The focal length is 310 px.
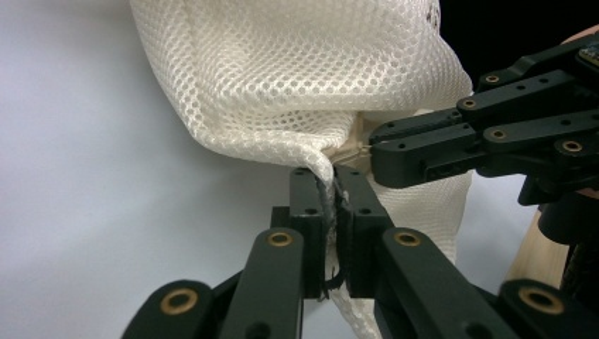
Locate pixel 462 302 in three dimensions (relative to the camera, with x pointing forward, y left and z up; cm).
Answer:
(4.9, -2.6, -2.1)

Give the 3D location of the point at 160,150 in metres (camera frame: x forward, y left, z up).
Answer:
(0.166, 0.076, 0.011)

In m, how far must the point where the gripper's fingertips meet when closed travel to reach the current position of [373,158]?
0.023

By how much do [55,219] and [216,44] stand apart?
99 mm

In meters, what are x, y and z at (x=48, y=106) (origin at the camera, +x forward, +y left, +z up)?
(0.153, 0.127, 0.032)

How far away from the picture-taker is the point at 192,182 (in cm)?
16.3

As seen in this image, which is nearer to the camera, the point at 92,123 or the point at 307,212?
the point at 307,212

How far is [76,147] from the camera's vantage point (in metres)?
0.147

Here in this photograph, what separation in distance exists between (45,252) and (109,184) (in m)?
0.037

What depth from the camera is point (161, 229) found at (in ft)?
0.466

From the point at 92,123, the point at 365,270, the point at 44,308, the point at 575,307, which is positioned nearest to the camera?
the point at 575,307

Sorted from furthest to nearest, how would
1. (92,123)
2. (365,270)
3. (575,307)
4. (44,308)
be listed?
(92,123)
(44,308)
(365,270)
(575,307)

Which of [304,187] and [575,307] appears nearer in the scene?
[575,307]

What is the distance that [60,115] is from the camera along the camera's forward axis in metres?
0.153

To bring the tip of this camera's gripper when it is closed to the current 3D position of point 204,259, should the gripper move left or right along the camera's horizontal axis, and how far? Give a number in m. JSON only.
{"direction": "left", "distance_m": 0.054}

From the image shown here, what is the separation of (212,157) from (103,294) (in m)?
0.086

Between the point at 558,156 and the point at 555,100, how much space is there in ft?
0.121

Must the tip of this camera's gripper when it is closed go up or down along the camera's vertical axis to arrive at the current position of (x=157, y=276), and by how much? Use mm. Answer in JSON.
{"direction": "down", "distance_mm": 38}

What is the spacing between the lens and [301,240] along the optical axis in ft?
0.223

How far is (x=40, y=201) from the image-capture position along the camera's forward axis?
0.127m

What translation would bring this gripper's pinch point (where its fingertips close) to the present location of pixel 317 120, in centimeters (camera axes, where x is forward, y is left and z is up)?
(0.8, 0.3, 2.7)

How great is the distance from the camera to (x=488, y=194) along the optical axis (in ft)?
1.008

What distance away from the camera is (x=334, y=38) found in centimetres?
12.1

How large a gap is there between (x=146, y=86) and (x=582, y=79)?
22.5cm

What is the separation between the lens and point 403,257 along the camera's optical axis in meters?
0.060

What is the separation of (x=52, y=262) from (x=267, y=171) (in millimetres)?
110

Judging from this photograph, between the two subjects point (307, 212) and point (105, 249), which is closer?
point (307, 212)
